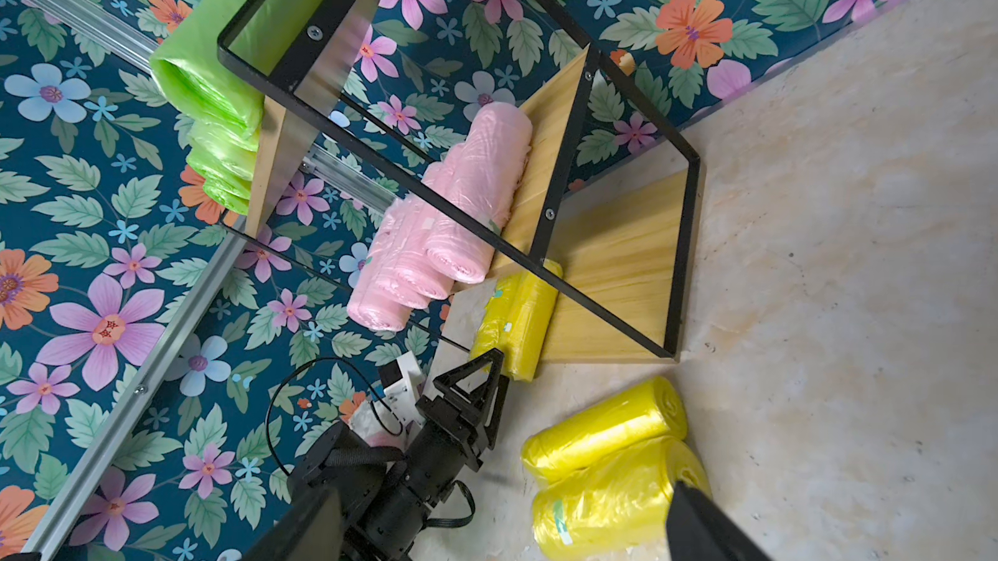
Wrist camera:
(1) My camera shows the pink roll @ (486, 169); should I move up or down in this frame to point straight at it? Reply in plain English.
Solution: I'd say up.
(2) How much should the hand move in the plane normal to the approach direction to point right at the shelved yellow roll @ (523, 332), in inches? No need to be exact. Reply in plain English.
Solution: The gripper should go 1 inch to the right and 7 inches down.
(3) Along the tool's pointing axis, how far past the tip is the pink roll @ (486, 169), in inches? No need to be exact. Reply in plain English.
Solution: 10 inches in the pointing direction.
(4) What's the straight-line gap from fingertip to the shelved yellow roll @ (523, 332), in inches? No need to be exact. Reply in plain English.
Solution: Roughly 15 inches.
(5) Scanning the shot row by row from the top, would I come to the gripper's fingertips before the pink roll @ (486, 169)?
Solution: No.
